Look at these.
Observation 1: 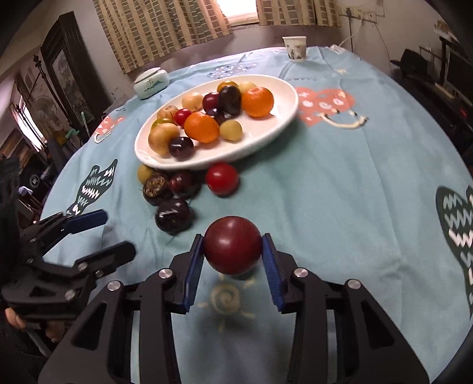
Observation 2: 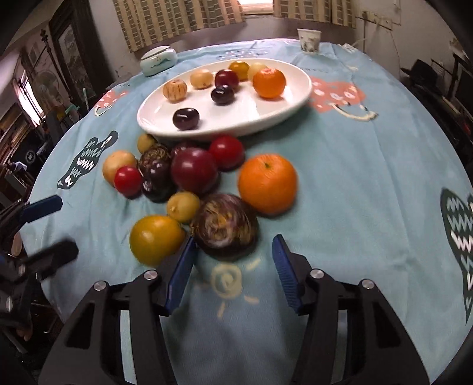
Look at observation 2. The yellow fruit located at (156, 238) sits 11 centimetres from the camera.
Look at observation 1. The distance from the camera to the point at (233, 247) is 10 centimetres.
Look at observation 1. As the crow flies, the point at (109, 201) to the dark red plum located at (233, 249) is 23 centimetres.
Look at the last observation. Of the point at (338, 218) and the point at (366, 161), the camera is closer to the point at (338, 218).
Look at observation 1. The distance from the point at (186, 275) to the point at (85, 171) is 43 centimetres.
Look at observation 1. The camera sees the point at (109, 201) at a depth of 23 centimetres.
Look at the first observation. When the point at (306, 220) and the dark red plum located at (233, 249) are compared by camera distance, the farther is the point at (306, 220).
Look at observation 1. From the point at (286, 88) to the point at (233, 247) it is 25 centimetres.
